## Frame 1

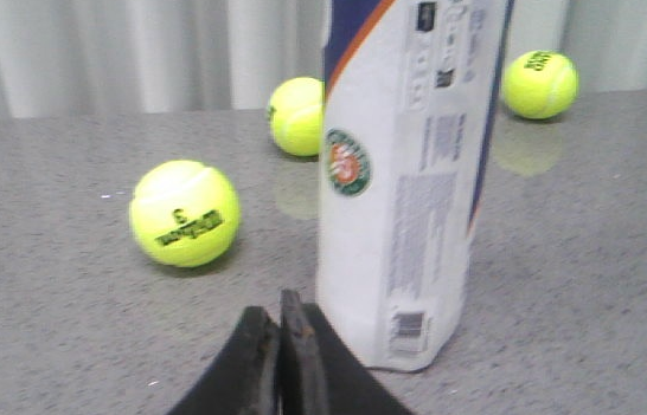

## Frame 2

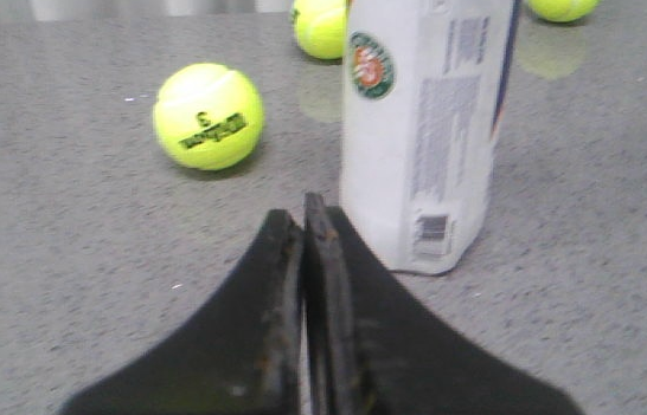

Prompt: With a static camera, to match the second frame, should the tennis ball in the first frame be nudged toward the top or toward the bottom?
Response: toward the top

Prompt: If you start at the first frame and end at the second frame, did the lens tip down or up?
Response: down

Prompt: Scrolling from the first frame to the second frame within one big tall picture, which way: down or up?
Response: down

